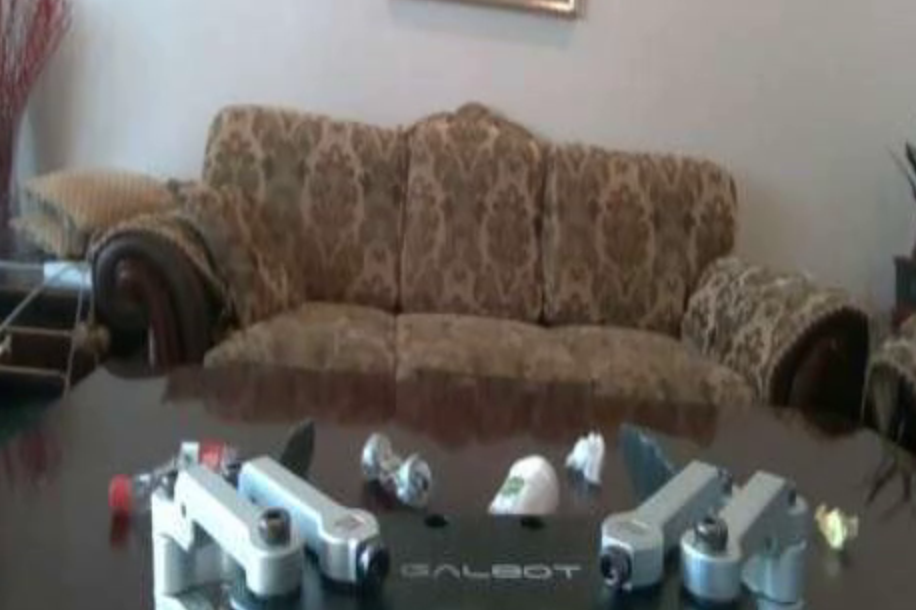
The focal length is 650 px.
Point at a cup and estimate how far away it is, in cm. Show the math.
Position in the image: (525, 487)
Edge pixels: (501, 486), (559, 486)
Apparent size = 559 - 501 = 58 px
Physical size ~ 8.2 cm
Depth = focal length * physical size / apparent size = 650 * 8.2 / 58 = 91.9 cm
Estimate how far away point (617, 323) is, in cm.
251.9
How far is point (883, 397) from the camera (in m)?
1.905
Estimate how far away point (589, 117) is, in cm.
289.0
